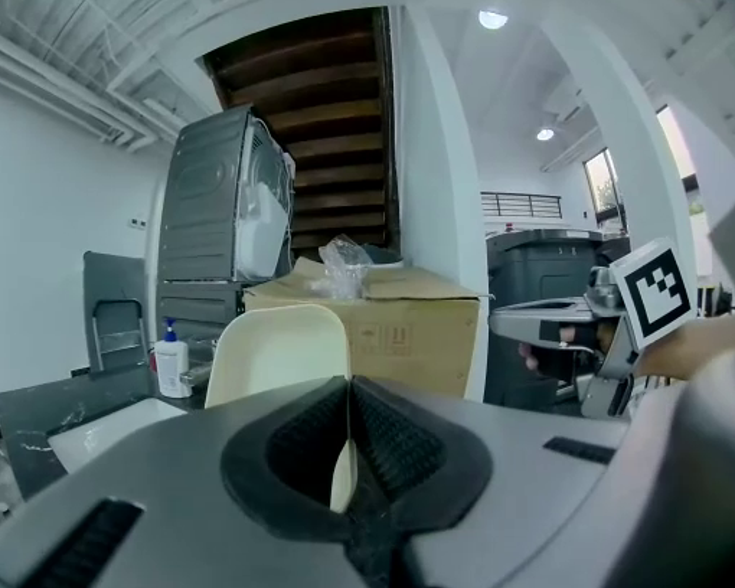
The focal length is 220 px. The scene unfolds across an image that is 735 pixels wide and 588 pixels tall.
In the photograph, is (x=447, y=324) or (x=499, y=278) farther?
(x=499, y=278)

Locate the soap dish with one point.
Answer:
(277,352)

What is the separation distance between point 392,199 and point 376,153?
50.4cm

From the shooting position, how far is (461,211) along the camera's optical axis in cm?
63.1

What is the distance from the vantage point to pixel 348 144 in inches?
57.24

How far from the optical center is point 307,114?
125.7cm

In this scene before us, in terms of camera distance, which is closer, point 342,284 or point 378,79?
point 342,284

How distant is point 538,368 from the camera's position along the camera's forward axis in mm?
211

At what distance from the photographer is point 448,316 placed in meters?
0.421

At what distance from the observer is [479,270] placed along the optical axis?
63.9 cm

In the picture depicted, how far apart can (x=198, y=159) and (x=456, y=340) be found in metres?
1.228

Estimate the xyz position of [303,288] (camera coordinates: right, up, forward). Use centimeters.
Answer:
(-16.7, 1.1, 55.1)

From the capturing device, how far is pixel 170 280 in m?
0.766

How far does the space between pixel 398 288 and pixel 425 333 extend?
0.126 metres

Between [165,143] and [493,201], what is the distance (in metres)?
7.152

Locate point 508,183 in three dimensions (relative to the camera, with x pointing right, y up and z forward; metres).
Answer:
(3.766, 2.777, 4.815)

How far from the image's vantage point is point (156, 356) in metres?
0.407

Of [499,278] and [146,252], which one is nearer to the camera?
[499,278]
